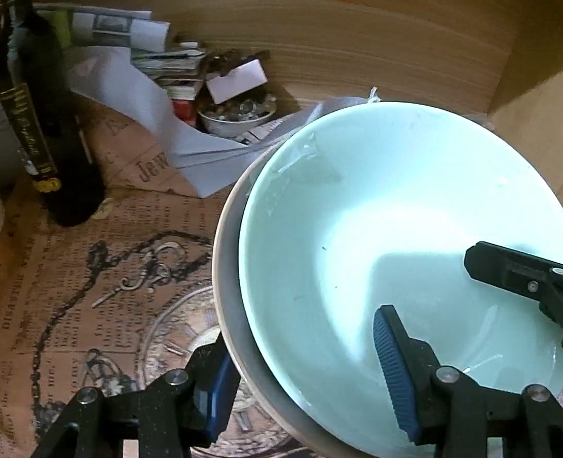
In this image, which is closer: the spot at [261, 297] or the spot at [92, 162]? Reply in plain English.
The spot at [261, 297] is the nearer one.
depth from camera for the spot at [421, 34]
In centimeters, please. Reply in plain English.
Around 39.4 cm.
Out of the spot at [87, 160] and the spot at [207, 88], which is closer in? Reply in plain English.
Looks like the spot at [87, 160].
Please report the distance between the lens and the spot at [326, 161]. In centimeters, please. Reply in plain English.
I'd estimate 13.5 cm.
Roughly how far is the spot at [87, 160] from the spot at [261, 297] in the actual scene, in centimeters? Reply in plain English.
Just about 27.6 cm.
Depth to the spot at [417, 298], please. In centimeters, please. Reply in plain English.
About 13.9 cm from the camera.
